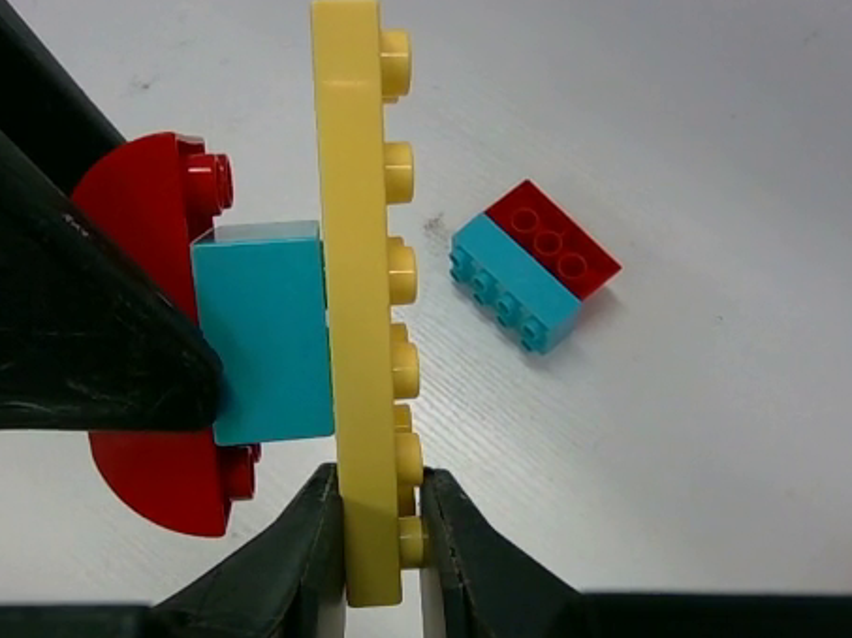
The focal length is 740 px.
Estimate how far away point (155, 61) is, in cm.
42.4
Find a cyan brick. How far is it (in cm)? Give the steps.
Location: (258, 273)
Endpoints: (253, 226), (271, 438)
Size in the image = sqrt((271 - 253)**2 + (438 - 226)**2) = 213 px
Actual size ~ 3.4 cm
Distance = focal length * actual size / size in the image = 740 * 3.4 / 213 = 11.8 cm
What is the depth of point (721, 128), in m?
0.376
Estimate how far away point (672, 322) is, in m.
0.344
